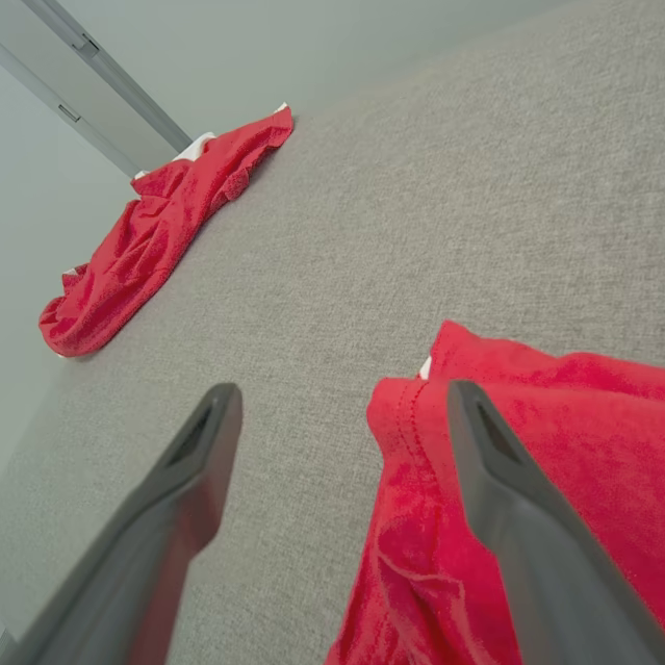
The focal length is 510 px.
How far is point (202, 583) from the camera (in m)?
0.238
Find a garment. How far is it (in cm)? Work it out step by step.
Position in the image: (183, 193)
Edges: (49, 346), (236, 129)
Apparent size = sqrt((236 - 49)**2 + (346 - 129)**2) = 286 px
True size ~ 25.2 cm
Depth = focal length * true size / apparent size = 510 * 25.2 / 286 = 44.9 cm
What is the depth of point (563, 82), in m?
0.252
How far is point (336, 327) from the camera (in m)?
0.257
